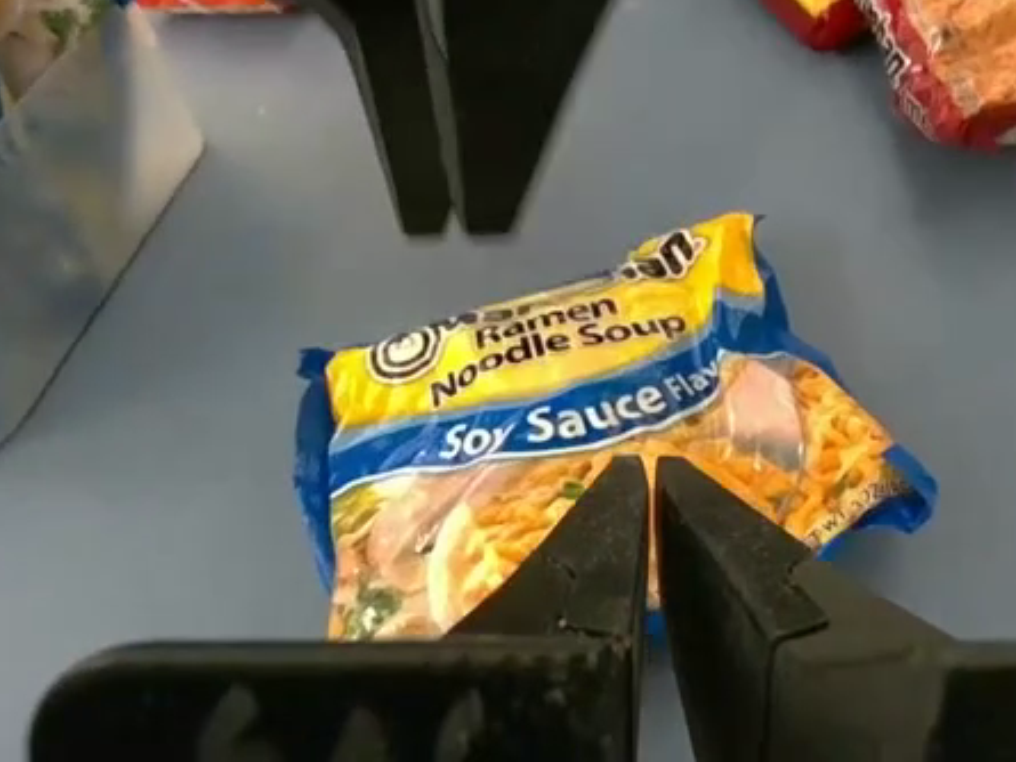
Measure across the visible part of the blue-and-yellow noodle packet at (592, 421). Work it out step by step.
Real span ≈ 13.0 cm
Edge pixels: (297, 487), (832, 369)
Apparent span = sqrt((832 - 297)^2 + (487 - 369)^2) = 548 px
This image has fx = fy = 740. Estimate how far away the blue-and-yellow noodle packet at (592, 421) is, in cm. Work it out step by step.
Depth = focal length * real span / apparent span = 740 * 13.0 / 548 = 17.6 cm
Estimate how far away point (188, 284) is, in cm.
27.1
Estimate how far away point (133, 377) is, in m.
0.25
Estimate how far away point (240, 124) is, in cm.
32.7
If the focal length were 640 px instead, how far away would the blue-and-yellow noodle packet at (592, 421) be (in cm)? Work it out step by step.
Depth = focal length * real span / apparent span = 640 * 13.0 / 548 = 15.2 cm
